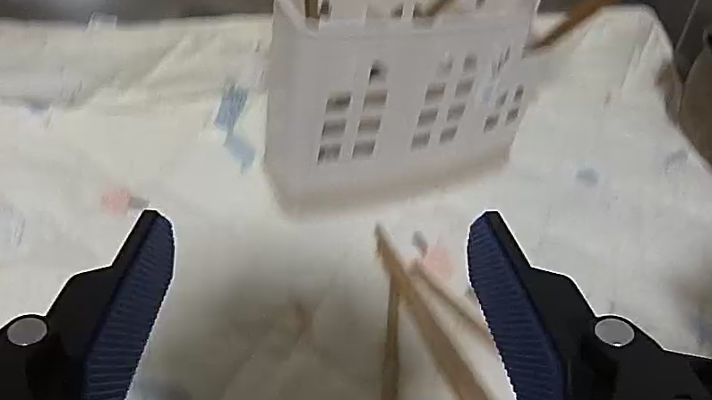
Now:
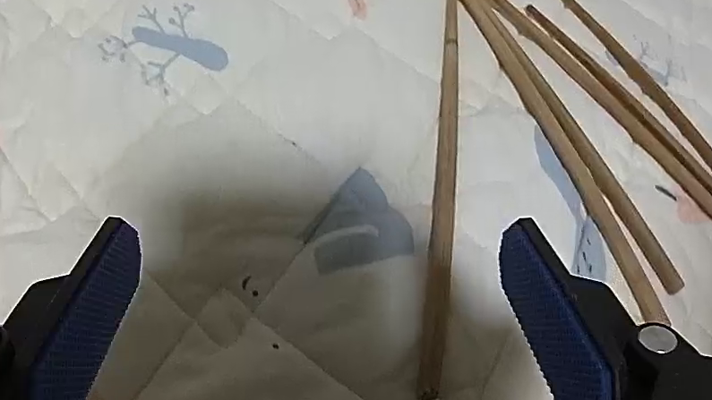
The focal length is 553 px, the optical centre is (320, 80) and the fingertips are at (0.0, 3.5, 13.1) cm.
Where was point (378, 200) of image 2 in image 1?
out of view
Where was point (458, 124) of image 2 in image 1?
out of view
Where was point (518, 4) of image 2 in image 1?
[457, 289]
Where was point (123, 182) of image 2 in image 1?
out of view
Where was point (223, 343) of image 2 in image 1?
out of view
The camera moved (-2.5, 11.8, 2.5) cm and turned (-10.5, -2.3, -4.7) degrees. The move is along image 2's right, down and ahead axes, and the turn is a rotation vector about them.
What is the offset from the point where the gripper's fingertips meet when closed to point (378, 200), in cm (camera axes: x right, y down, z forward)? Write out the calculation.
Same point in image 1: out of view, so can't triangulate
Depth ≈ 20.3 cm
Right of the camera = (x − centre x) × depth ÷ focal length = (378 − 320) × 20.3 ÷ 553 = 2.1 cm
Down from the camera = (y − centre y) × depth ÷ focal length = (200 − 80) × 20.3 ÷ 553 = 4.4 cm
From the fingertips = (right, down, depth) − fingertips = (2.1, 4.4, 20.3) − (0.0, 3.5, 13.1) = (2.1, 0.9, 7.2) cm
Would the fingertips close on that exact spot? no
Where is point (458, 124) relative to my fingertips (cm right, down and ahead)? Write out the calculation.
Same point in image 1: out of view, so can't triangulate
Depth ≈ 23.5 cm
Right of the camera = (x − centre x) × depth ÷ focal length = (458 − 320) × 23.5 ÷ 553 = 5.9 cm
Down from the camera = (y − centre y) × depth ÷ focal length = (124 − 80) × 23.5 ÷ 553 = 1.9 cm
From the fingertips = (right, down, depth) − fingertips = (5.9, 1.9, 23.5) − (0.0, 3.5, 13.1) = (5.9, -1.6, 10.4) cm
Would the fingertips close on that exact spot? no
